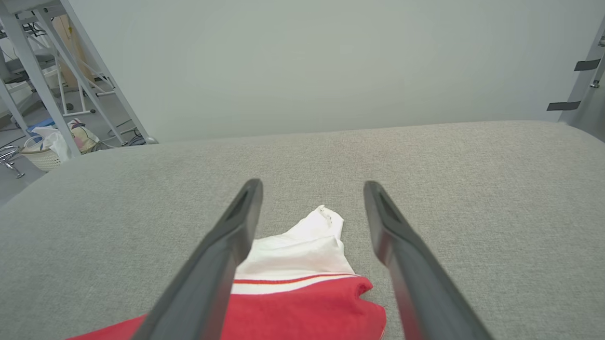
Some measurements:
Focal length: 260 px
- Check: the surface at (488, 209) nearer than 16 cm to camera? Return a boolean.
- false
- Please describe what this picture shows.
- The picture shows two dark gripper fingers above a grey, textured table on which a red and white piece of fabric lies, with a pale panel behind it and metal framing and a basket in the background at the left.
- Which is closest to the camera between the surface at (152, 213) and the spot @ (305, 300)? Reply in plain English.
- Between the surface at (152, 213) and the spot @ (305, 300), the one more in the foreground is the spot @ (305, 300).
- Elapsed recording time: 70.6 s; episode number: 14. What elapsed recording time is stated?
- 70.6 s
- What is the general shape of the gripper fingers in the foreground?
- The gripper fingers are elongated and tapered, with narrow rounded tips.
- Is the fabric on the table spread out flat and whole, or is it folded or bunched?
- The fabric appears folded or bunched rather than spread out flat.
